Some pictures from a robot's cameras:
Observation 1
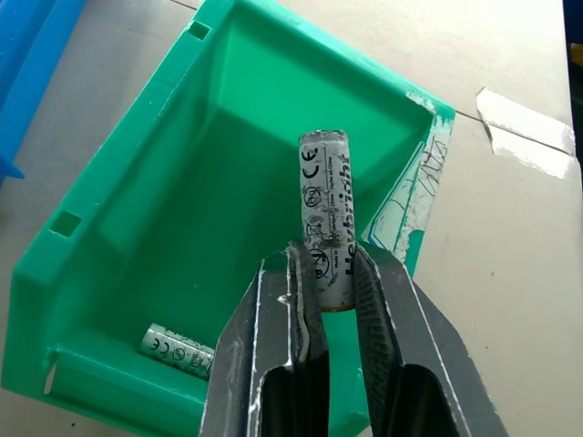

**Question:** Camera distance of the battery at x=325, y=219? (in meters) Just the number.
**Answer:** 0.097

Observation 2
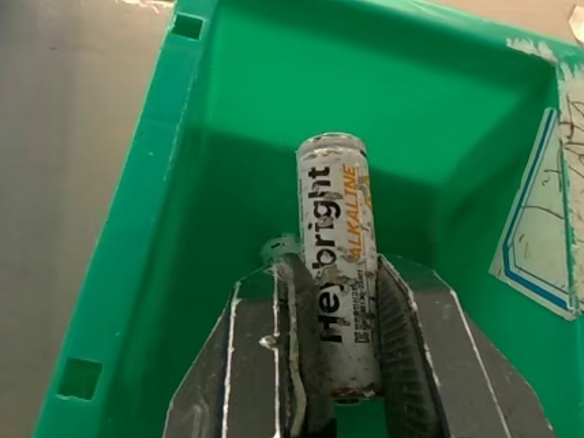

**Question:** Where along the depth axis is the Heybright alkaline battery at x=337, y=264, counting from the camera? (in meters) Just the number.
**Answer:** 0.096

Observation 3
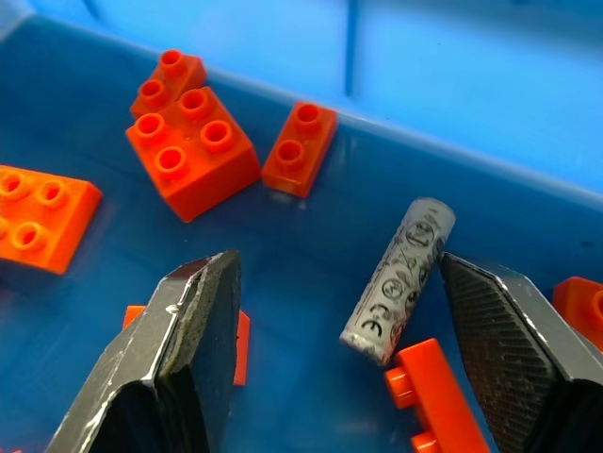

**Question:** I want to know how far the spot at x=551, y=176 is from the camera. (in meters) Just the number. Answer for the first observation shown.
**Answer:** 0.303

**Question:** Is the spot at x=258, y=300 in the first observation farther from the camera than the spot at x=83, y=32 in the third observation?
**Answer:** nope

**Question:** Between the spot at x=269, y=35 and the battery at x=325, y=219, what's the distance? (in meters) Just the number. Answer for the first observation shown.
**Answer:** 0.101

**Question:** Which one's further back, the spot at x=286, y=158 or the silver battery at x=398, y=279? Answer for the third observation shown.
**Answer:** spot at x=286, y=158

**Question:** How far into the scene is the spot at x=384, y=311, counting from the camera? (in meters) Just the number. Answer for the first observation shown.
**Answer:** 0.066

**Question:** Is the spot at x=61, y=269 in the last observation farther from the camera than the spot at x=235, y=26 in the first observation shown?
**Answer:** nope

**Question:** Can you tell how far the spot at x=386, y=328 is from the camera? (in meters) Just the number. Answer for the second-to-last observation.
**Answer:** 0.086

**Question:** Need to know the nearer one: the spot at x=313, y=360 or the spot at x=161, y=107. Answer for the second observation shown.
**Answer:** spot at x=313, y=360

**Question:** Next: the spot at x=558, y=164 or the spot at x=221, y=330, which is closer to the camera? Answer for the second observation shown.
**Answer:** spot at x=221, y=330

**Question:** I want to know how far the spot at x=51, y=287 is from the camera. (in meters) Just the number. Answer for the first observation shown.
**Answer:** 0.095

